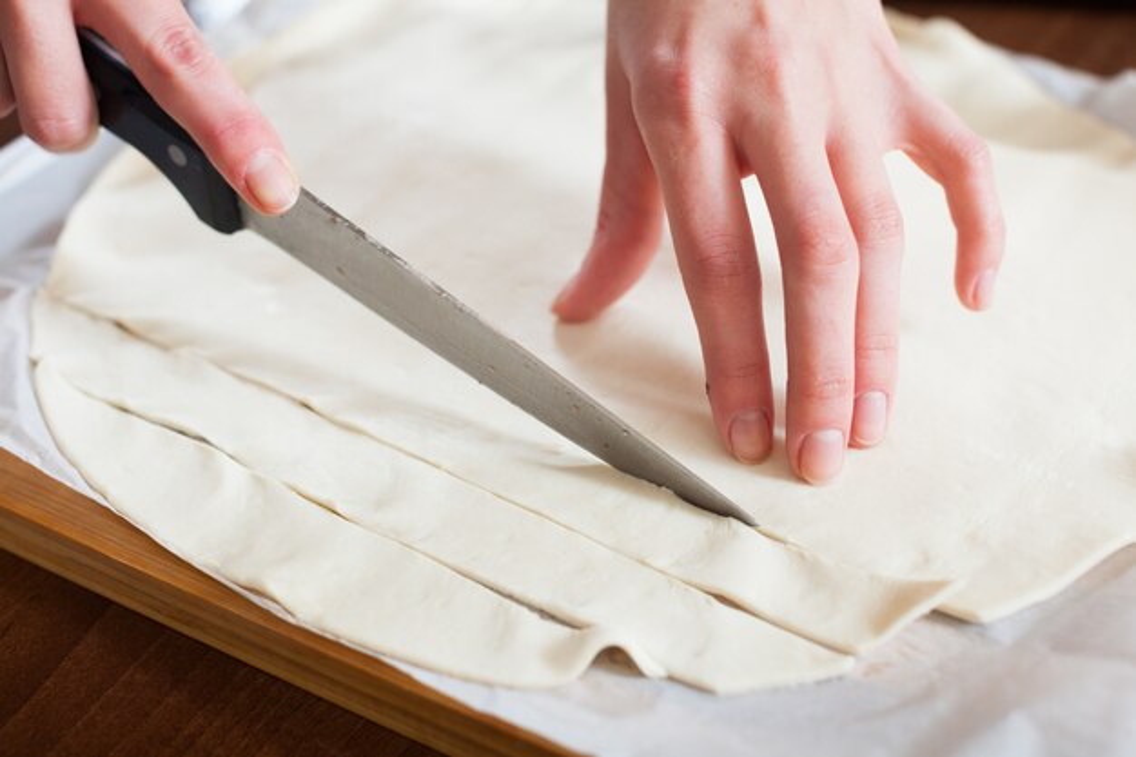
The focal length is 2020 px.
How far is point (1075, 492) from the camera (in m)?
0.509
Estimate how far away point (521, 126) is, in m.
0.651
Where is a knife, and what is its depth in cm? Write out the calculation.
Pixel: (389, 285)
Edges: (84, 62), (754, 525)
Size in pixels = √((754 - 84)² + (525 - 62)²) = 814 px
Actual size ≈ 20.8 cm
Depth = focal length × actual size / size in pixels = 2020 × 20.8 / 814 = 51.6 cm
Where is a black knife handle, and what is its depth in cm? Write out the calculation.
Pixel: (156, 135)
Edges: (78, 33), (238, 229)
Size in pixels = √((238 - 78)² + (229 - 33)²) = 253 px
Actual size ≈ 6.6 cm
Depth = focal length × actual size / size in pixels = 2020 × 6.6 / 253 = 52.7 cm
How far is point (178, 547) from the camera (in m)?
0.504
